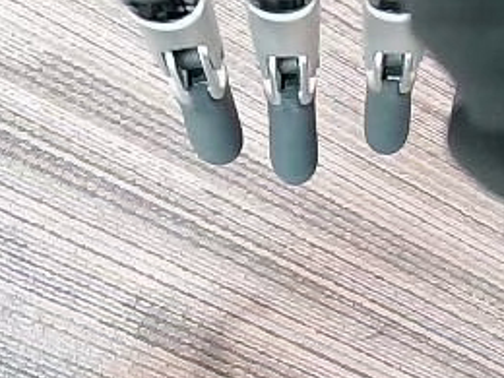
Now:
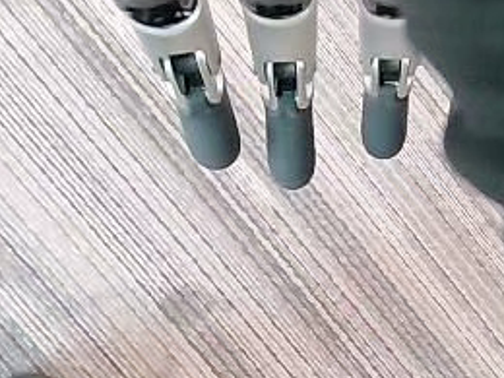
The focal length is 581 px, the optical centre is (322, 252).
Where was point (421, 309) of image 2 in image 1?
[394, 223]
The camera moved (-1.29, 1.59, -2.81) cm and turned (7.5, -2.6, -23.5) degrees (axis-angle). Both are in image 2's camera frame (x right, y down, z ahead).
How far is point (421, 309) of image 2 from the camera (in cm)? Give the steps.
Same point in image 1: (394, 223)
Lens distortion: small
With the camera's turn undone = (394, 223) rotated by (-7.5, 2.6, 23.5) degrees = (411, 334)
Disparity in y = 334 - 309 = 25 px
Pixels from centre = 334 - 252 = 82 px
Depth = (focal length · move down - pixels from centre · move ahead) / disparity = (581 · 1.59 - 82 · (-2.81)) / 25 = (923.79 - (-230.42)) / 25 = 1154.21 / 25 = 46.2 cm
